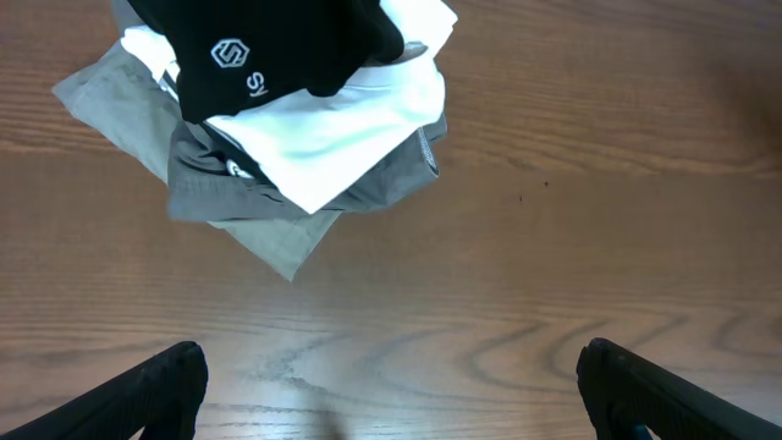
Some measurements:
Q1. I want to touch the black fabric @ 288,47. How should I move, in my own frame?
(A) 2.7 inches to the left, 2.4 inches up and 8.5 inches forward
(B) 2.7 inches to the right, 2.4 inches up and 8.5 inches forward
(C) 2.7 inches to the right, 2.4 inches down and 8.5 inches forward
(D) 2.7 inches to the left, 2.4 inches down and 8.5 inches forward
A1. A

Q2. Would a 20 inches advance of the TCP along its approach vector fall short of the small white logo @ 229,50?
(A) No
(B) Yes
A2. A

Q3. lateral/vertical alignment correction for the small white logo @ 229,50
(A) 4.1 inches to the left and 2.3 inches down
(B) 4.1 inches to the left and 2.3 inches up
(C) 4.1 inches to the right and 2.3 inches up
(D) 4.1 inches to the right and 2.3 inches down
A3. B

